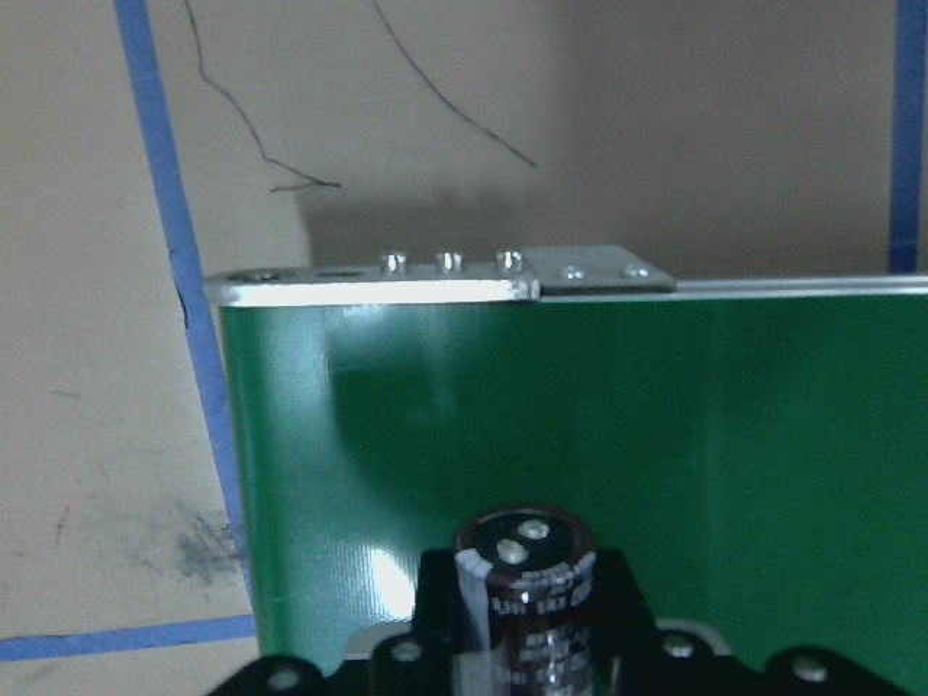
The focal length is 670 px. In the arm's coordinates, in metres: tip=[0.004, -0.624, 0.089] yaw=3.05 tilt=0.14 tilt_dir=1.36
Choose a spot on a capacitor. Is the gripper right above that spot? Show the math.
Capacitor: at (525, 595)
Spot straight below the gripper: (519, 591)
Offset right in the picture ≈ 0.000 m
Offset up in the picture ≈ 0.016 m
Picture right, in the arm's axes = (cos(yaw), sin(yaw)) = (cos(3.05), sin(3.05)) = (-0.996, 0.091)
Picture up, in the arm's axes = (-sin(yaw), cos(yaw)) = (-0.091, -0.996)
Move = offset right * picture right + offset up * picture up = 0.000 * (-0.996, 0.091) + 0.016 * (-0.091, -0.996) = (-0.001, -0.016) m
Goal = tip + move = (0.004, -0.624) + (-0.001, -0.016) = (0.003, -0.640) m
Length of the move = sqrt((-0.001)^2 + (-0.016)^2) = 0.016 m
Lined up (within 0.02 m)? 0.016 < 0.02, so yes
